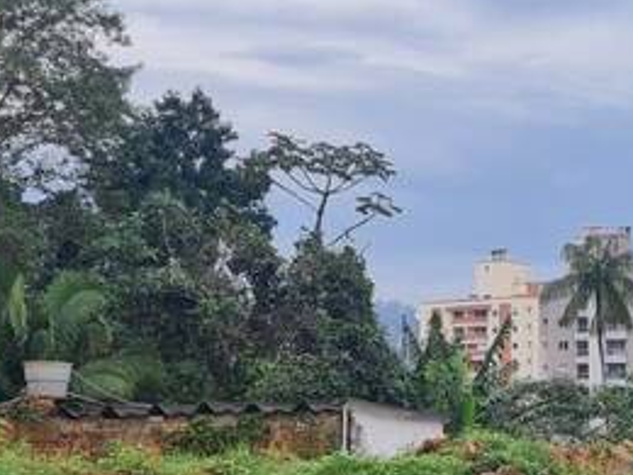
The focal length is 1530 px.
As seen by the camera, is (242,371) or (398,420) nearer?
(398,420)

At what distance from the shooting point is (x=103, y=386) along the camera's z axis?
23.3 meters

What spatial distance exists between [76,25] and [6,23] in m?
1.30

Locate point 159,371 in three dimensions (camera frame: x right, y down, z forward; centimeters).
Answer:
(-266, 227, 2598)

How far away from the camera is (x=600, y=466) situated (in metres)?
9.34

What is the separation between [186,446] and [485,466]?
7.82 metres

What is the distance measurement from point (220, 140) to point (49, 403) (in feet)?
63.0

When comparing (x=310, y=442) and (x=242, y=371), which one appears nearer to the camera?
(x=310, y=442)

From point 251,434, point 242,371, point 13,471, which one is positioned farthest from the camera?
point 242,371

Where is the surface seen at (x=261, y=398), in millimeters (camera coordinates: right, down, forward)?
(-967, 2831, 26923)

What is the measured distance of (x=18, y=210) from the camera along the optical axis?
2819 centimetres

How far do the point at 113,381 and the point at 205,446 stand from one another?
24.2ft

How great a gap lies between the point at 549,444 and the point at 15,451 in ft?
21.6

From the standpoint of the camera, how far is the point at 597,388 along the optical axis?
37.0 metres

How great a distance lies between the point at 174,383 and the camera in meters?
27.2

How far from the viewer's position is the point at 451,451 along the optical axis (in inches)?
373

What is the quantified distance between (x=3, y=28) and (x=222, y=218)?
17.6 feet

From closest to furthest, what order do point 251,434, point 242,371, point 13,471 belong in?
point 13,471 < point 251,434 < point 242,371

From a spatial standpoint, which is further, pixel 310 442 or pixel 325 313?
pixel 325 313

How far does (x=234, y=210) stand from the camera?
32.9 m

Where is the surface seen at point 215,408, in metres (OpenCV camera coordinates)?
(-1.15, 1.94, 17.39)

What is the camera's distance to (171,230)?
29.4 meters

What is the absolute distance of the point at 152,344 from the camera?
2800cm
